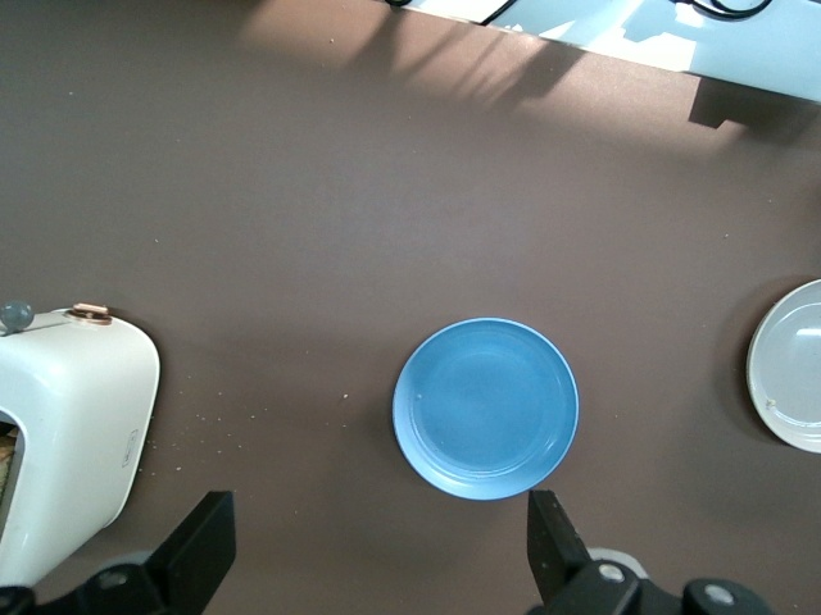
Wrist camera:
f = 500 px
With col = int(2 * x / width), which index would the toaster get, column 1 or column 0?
column 0
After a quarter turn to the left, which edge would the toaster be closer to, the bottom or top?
bottom
